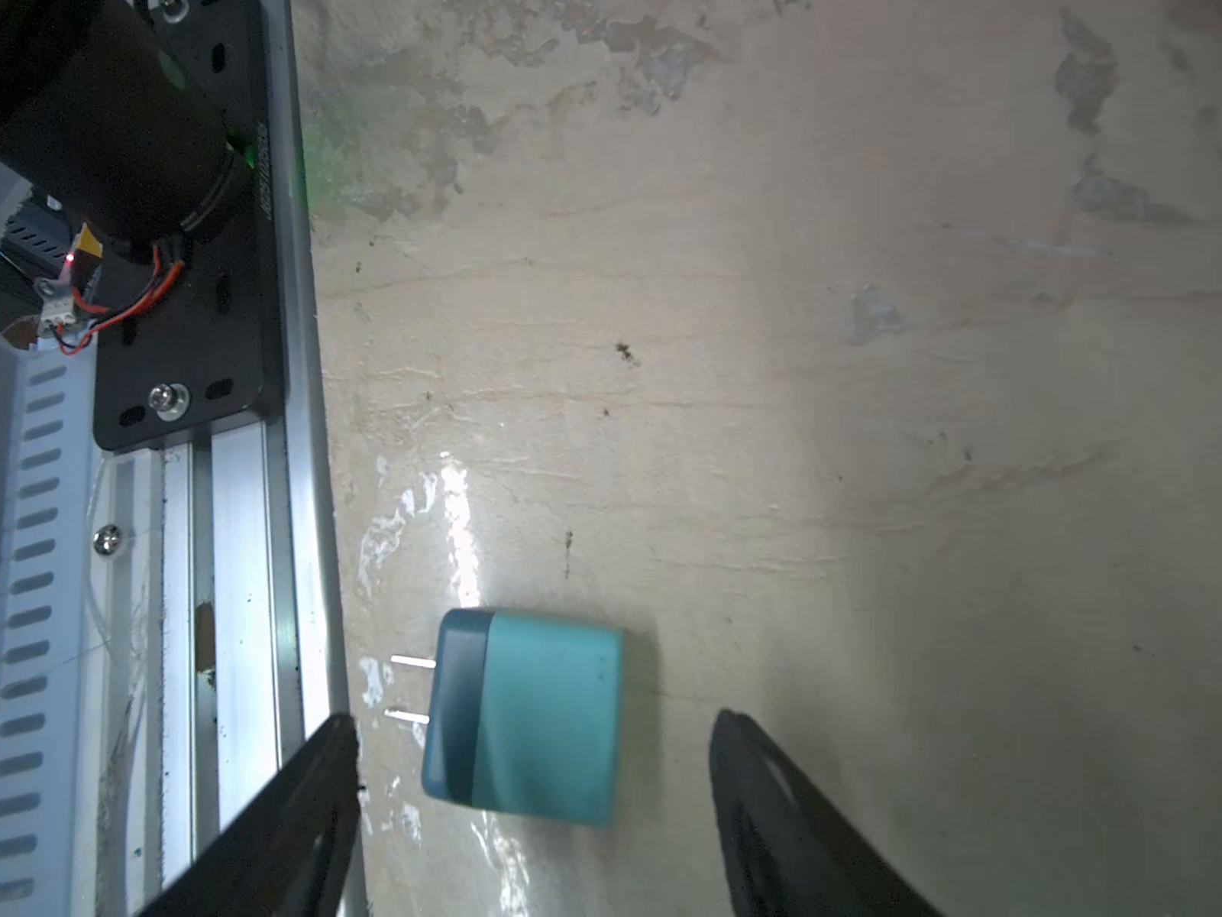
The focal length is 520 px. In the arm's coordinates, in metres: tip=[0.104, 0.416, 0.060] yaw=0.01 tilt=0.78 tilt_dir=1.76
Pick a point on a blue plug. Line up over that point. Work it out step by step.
Blue plug: pixel (527, 714)
Spot straight below the gripper: (558, 724)
Offset right in the image: about -0.007 m
Offset up in the image: about 0.002 m
Image right, in the arm's axes = (cos(yaw), sin(yaw)) = (cos(0.01), sin(0.01)) = (1.000, 0.010)
Image up, in the arm's axes = (-sin(yaw), cos(yaw)) = (-0.010, 1.000)
Move = offset right * image right + offset up * image up = -0.007 * (1.000, 0.010) + 0.002 * (-0.010, 1.000) = (-0.007, 0.002) m
New position = tip + move = (0.104, 0.416) + (-0.007, 0.002) = (0.097, 0.418) m
Length of the move = sqrt((-0.007)^2 + 0.002^2) = 0.007 m
Lined up before moving (within 0.02 m)? 0.007 < 0.02, so yes
